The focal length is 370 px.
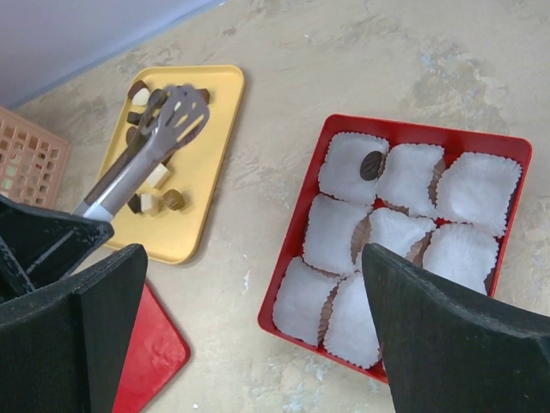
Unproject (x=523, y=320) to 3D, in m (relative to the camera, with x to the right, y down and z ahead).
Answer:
(0.048, 0.022, 0.074)

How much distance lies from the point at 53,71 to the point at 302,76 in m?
0.534

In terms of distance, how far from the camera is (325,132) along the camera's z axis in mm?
428

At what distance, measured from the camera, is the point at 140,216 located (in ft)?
1.809

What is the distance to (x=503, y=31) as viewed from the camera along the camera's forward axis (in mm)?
444

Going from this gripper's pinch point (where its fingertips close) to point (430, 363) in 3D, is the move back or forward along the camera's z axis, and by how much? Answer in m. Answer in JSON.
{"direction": "back", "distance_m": 0.056}

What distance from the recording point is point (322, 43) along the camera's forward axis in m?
0.529

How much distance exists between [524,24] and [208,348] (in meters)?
0.531

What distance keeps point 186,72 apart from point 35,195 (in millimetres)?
323

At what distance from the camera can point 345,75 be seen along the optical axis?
1.644 ft

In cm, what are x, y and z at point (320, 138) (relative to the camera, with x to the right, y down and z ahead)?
(5.1, -7.6, 42.3)

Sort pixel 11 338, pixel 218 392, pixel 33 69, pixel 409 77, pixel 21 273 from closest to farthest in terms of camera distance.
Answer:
pixel 11 338, pixel 21 273, pixel 218 392, pixel 409 77, pixel 33 69

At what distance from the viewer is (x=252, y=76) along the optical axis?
1.826 feet

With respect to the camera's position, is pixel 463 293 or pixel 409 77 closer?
pixel 463 293

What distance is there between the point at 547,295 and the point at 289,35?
1.491 ft

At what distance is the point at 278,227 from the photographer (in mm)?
471

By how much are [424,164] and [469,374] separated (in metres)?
0.363

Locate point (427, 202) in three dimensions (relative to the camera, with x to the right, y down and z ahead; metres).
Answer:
(0.158, -0.004, 0.396)

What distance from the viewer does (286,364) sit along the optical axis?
41.8cm

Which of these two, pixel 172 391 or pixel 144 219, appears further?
pixel 144 219

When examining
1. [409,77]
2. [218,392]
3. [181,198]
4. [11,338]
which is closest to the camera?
[11,338]

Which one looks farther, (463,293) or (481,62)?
(481,62)

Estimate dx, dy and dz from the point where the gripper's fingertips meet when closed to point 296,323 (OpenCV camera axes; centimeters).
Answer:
(3.1, 11.1, 26.1)

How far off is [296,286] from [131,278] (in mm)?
308

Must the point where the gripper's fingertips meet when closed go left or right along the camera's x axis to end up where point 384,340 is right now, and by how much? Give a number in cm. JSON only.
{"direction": "right", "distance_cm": 4.5}

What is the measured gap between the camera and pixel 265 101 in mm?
535

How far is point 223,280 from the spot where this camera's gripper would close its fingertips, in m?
0.340
